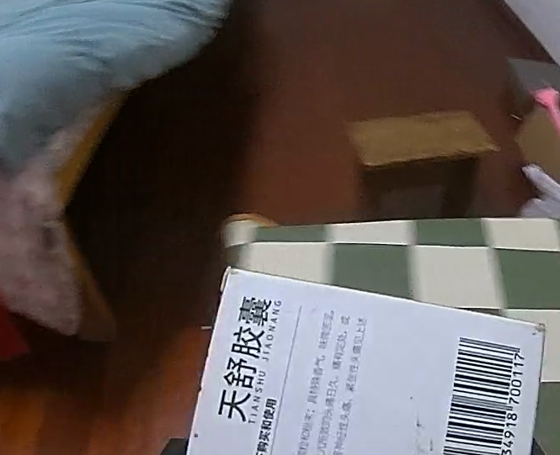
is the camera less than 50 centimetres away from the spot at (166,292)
no

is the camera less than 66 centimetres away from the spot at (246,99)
no

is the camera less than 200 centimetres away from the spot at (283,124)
yes

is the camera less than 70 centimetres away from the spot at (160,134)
no

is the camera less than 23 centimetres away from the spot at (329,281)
no

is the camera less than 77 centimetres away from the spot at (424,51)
no

